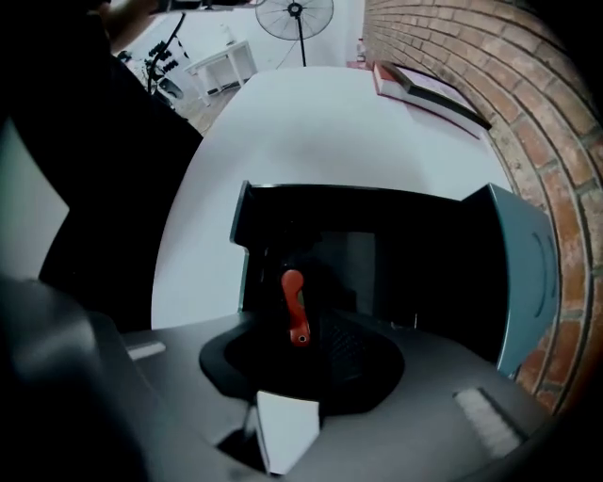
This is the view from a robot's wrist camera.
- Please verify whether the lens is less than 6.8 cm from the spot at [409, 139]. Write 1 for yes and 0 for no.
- 0
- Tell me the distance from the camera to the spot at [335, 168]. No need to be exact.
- Approx. 14 cm.
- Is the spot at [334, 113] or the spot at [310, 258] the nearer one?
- The spot at [310, 258].
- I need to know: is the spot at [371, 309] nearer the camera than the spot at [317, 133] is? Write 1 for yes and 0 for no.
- 1
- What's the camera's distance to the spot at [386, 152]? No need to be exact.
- Approx. 14 cm.
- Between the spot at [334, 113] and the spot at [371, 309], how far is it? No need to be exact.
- Approx. 26 cm.
